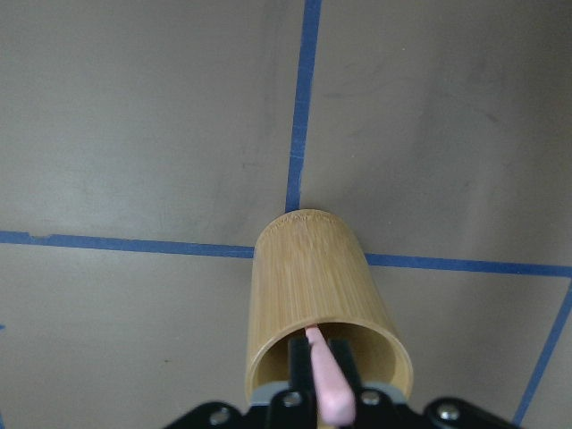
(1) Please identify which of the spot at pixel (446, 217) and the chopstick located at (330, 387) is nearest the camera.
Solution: The chopstick located at (330, 387) is closest.
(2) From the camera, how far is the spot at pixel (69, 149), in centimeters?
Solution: It's 27.8 cm away.
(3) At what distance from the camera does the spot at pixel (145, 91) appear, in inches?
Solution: That's 10.4 in.
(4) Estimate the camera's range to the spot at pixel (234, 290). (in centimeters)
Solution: 32.6 cm or so.
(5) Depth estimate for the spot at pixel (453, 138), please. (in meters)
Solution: It's about 0.285 m away.
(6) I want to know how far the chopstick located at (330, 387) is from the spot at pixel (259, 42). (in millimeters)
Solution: Roughly 210 mm.
